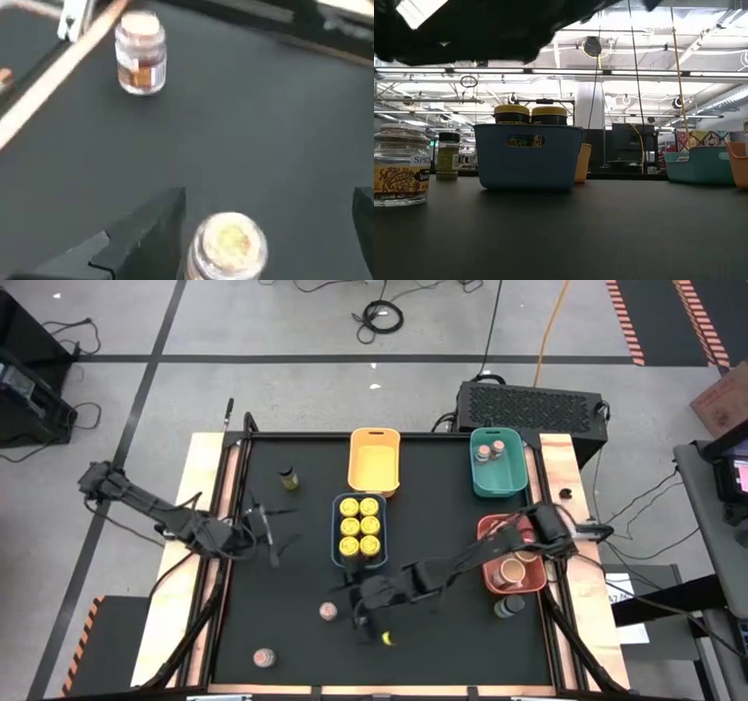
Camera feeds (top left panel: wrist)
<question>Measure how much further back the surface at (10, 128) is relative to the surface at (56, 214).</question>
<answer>Roughly 1.6 in farther from the camera.</answer>
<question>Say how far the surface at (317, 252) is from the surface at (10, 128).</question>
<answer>Around 9.5 in.</answer>
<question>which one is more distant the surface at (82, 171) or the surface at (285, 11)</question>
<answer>The surface at (285, 11), by depth.</answer>
